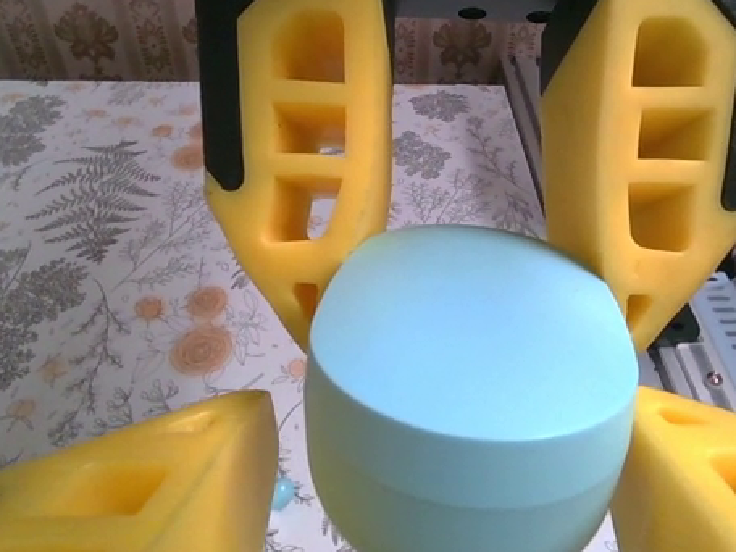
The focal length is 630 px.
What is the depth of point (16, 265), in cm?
45.9
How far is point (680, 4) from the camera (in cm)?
8.8
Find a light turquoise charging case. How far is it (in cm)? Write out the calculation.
Location: (472, 380)
Opposite edges: (305, 399), (633, 399)
Size in the image = 633 - 305 = 328 px
True size ≈ 3.6 cm
Distance from the camera = focal length * true size / size in the image = 630 * 3.6 / 328 = 6.9 cm
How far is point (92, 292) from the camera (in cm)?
44.4
